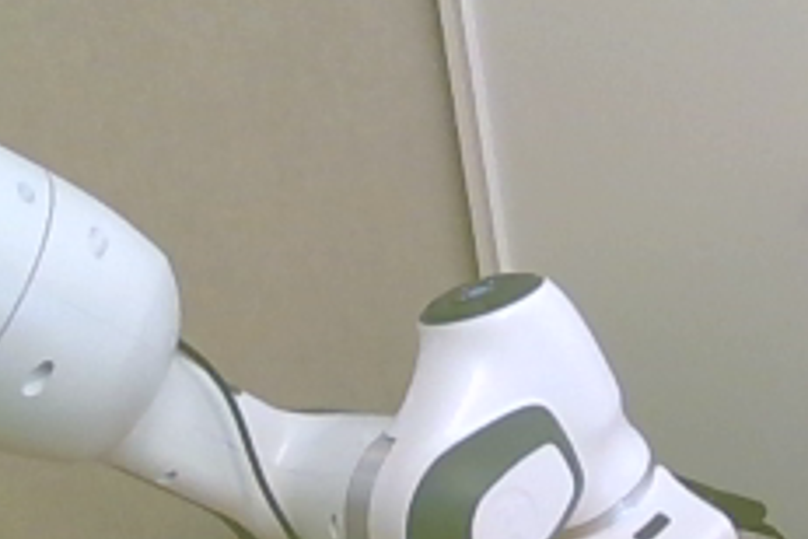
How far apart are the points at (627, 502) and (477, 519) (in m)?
0.115
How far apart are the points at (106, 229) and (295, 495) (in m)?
0.223
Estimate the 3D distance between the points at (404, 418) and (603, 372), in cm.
11.2
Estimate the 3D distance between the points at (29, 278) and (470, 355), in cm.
23.8
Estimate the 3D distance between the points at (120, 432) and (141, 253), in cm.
7.5
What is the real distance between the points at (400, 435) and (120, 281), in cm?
18.9
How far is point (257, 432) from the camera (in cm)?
71.3
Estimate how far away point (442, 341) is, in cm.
69.8
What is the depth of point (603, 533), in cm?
73.9
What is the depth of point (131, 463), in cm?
65.8
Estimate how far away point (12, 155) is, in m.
0.522
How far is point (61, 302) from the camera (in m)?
0.508
